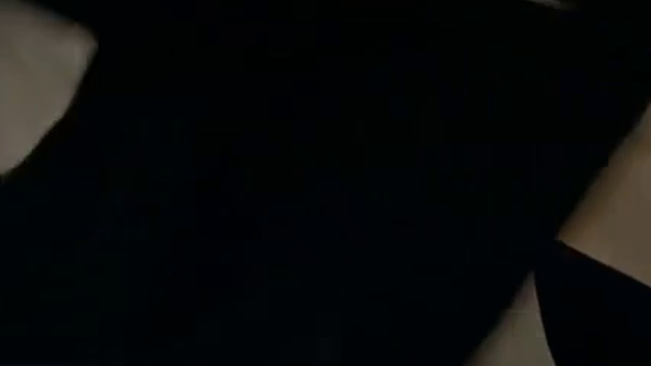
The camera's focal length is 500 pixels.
The lateral move that lines the hand up with the black garment at pixel (232,272) is 6.6 cm to the left.
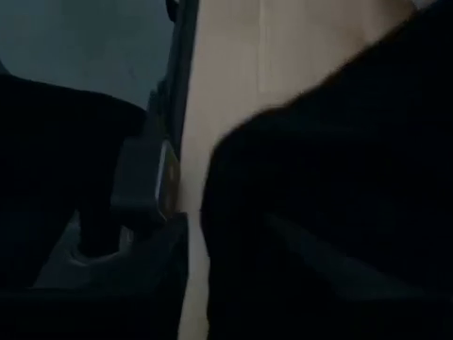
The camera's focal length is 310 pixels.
The lateral move that lines the hand up with the black garment at pixel (360,165) is 10.1 cm to the right.
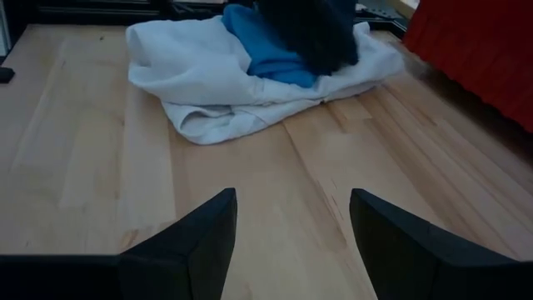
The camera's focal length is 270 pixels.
The lateral move that lines the hand up with the cloth at pixel (189,63) is 9.5 cm to the left.
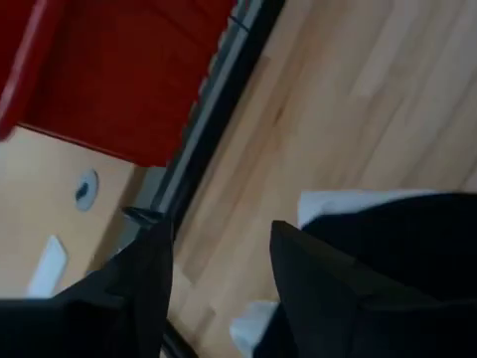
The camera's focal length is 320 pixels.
The lateral move that lines the hand up with the red plastic crate at pixel (81,70) is 12.2 cm to the left.
